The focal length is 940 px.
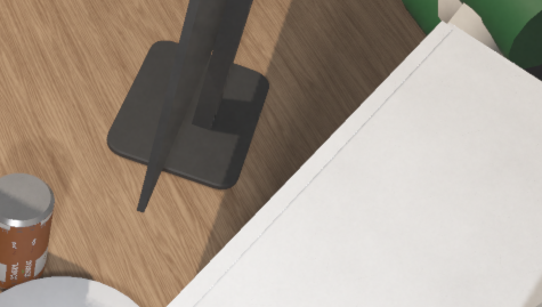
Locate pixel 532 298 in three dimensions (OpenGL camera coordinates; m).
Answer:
(0.123, -0.068, -0.435)

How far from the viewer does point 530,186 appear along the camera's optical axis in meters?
0.48

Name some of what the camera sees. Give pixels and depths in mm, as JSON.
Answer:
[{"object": "can", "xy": [16, 229], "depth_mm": 929}, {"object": "monitor", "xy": [210, 13], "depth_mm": 903}]

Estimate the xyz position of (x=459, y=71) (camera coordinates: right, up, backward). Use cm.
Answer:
(10.7, 4.7, -52.9)

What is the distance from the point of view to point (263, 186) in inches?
46.85

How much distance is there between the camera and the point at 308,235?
0.43 m

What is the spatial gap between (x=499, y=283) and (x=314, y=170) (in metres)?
0.10

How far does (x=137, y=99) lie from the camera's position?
3.994ft

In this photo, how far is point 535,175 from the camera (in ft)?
1.61

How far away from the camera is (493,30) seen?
801 mm

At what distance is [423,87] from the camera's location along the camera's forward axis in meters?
0.51

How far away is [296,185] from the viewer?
0.44m
